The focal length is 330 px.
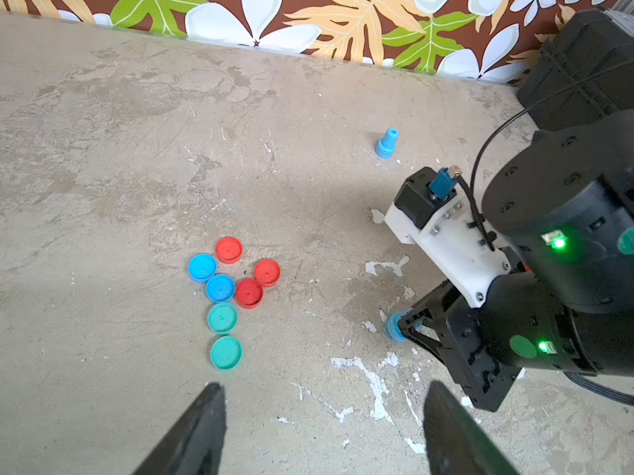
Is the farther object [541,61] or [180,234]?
[541,61]

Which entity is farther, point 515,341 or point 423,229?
point 423,229

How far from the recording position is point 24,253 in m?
0.303

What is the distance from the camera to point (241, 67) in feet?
1.682

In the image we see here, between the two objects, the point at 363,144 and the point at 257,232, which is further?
the point at 363,144

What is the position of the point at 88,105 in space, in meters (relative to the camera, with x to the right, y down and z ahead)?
(-0.275, -0.150, 0.403)

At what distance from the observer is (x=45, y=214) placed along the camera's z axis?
32.5cm

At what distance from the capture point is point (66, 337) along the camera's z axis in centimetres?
28.0

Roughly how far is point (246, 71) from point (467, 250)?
432 mm

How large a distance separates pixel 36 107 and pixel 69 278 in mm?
219

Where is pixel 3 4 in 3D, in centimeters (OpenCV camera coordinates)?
(-44.8, -31.4, 47.2)

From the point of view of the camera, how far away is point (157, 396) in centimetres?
27.5

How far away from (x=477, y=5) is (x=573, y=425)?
640 mm

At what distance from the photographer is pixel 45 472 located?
24.0cm

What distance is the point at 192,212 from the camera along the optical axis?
0.362 m

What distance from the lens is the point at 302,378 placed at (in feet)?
1.005

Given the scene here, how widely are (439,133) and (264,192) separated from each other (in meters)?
0.329

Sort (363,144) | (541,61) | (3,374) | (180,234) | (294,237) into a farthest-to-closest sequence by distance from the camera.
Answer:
(541,61) > (363,144) > (294,237) > (180,234) > (3,374)

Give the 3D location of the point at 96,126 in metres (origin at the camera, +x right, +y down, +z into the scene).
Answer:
(-0.256, -0.122, 0.390)

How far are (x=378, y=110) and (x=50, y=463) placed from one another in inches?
20.96

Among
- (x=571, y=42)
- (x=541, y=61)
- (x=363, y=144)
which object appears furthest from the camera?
(x=541, y=61)

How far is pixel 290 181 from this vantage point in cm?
41.7

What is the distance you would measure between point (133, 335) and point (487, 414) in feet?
1.085
